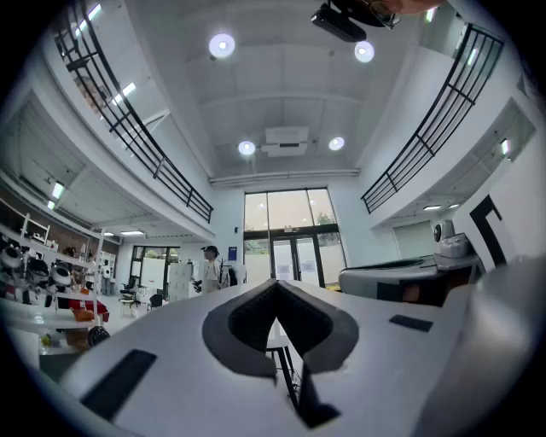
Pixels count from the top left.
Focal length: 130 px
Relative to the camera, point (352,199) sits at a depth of 15.7 feet.
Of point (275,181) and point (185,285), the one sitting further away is point (275,181).
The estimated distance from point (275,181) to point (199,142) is 10.3 feet.
